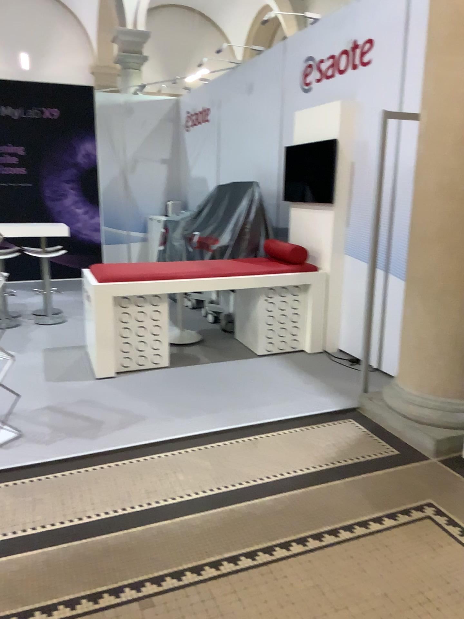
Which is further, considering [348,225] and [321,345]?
[321,345]

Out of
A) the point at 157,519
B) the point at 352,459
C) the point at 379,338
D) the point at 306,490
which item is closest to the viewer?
the point at 157,519

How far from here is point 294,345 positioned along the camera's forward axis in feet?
15.5

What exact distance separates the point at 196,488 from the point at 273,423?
88cm

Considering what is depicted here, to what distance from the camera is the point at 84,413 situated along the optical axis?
3.38 meters

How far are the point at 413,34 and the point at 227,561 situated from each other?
11.6ft

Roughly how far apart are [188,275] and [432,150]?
2.15m

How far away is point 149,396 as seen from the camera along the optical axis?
368 cm

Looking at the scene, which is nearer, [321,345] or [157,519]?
[157,519]

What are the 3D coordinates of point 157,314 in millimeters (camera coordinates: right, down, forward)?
(-614, 97, 4258)

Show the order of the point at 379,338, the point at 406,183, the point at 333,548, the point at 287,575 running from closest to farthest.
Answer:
the point at 287,575
the point at 333,548
the point at 379,338
the point at 406,183

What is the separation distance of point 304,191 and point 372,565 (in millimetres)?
3282

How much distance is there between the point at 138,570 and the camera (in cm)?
201

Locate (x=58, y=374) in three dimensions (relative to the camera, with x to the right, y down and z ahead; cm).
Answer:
(-137, 57, 407)

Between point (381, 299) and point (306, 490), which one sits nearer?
point (306, 490)

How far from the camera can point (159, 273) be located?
4.30 metres

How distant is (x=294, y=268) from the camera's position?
4.52m

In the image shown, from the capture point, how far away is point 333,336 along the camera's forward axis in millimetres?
4715

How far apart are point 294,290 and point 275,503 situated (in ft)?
7.92

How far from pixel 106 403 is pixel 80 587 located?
5.52 ft

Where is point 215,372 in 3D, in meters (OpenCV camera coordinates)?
(-0.13, 0.56, 4.16)

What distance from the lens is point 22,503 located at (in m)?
2.43

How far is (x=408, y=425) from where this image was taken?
3.08 meters
